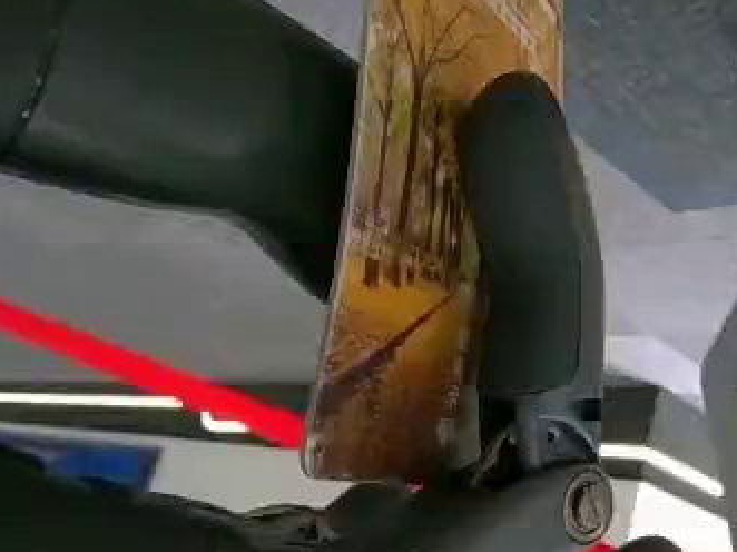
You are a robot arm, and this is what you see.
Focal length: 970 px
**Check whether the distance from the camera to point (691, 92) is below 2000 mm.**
yes

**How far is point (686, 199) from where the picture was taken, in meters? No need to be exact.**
2.00

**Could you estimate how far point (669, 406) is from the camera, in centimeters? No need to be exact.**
340

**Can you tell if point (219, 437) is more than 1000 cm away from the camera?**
no

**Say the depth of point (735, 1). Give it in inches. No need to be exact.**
54

